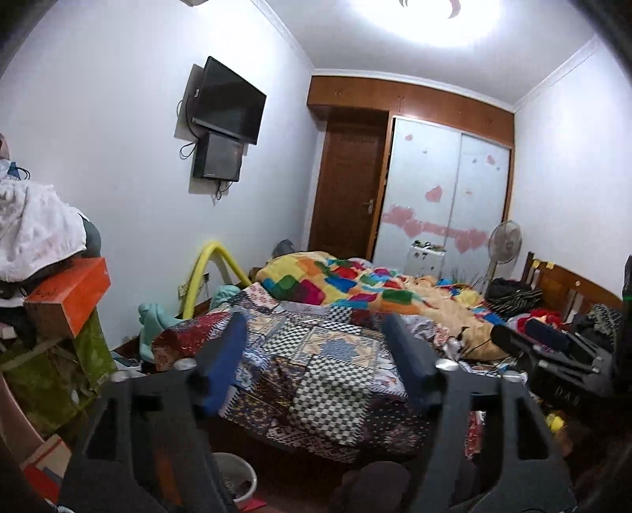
**Which is the more distant of point (296, 311) and point (263, 145)?**
point (263, 145)

**Range to point (394, 228)? (in meters)**
2.55

**Looking at this photo, is point (222, 193) or point (456, 124) farther from where the picture was taken?**
point (456, 124)

